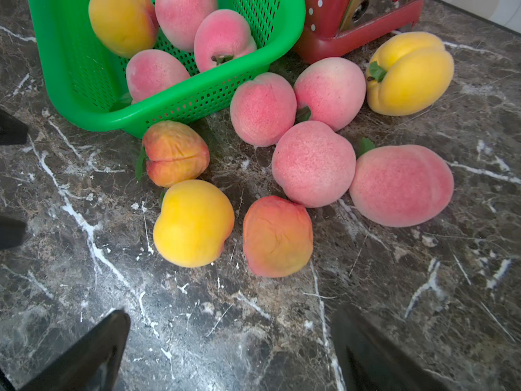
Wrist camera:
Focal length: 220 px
Must the jaws be moved left so they line up with the toaster at x=319, y=41?
nope
Determine, in the wrist camera frame, whether the TCP must shift up or down to point straight at the toaster at x=319, y=41.
Move up in the image.
In gripper-forward terms, how far away is the toaster at x=319, y=41 from the tips, in inches?
Roughly 9.6 inches ahead of the tips.
